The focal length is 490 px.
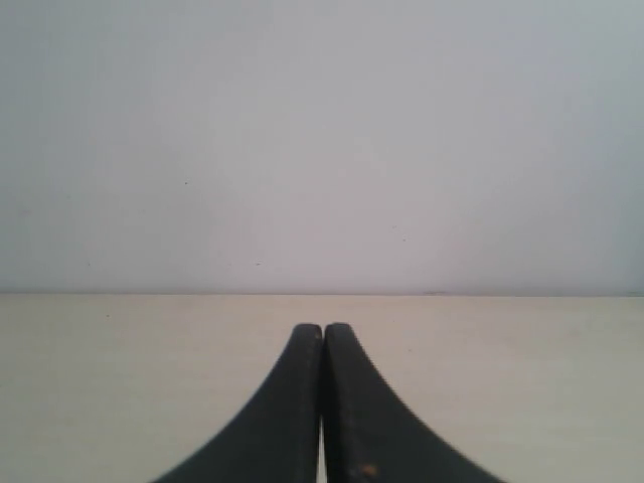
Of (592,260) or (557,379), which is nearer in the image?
(557,379)

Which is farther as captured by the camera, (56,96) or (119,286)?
(119,286)

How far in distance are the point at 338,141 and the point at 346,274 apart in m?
0.191

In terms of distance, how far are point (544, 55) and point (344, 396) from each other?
59.0 cm

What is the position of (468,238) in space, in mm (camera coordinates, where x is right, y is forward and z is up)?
(199, 669, -24)

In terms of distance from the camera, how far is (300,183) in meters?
0.645

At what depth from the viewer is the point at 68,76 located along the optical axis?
60.0cm

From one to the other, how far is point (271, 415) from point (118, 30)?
23.60 inches

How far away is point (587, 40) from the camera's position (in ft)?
1.846

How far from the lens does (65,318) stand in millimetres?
641

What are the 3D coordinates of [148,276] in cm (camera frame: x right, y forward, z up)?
(-24.6, 71.1, -7.9)

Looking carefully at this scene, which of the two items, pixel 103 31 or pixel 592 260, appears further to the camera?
pixel 592 260

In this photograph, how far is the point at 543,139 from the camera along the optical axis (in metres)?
0.610

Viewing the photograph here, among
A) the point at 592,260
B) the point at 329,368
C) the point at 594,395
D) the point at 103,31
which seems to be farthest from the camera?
the point at 592,260

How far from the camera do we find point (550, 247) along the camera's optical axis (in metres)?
0.671

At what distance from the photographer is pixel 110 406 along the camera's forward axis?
0.474 metres

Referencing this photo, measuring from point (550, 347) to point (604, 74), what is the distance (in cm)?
31.8

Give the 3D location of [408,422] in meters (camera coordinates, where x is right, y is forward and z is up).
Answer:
(0.013, 0.076, -0.031)

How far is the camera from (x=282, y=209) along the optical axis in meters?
0.662

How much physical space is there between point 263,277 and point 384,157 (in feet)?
0.793

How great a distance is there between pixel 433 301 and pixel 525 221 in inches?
6.31

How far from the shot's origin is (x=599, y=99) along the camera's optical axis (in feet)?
1.932

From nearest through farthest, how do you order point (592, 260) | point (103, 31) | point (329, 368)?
point (329, 368) < point (103, 31) < point (592, 260)
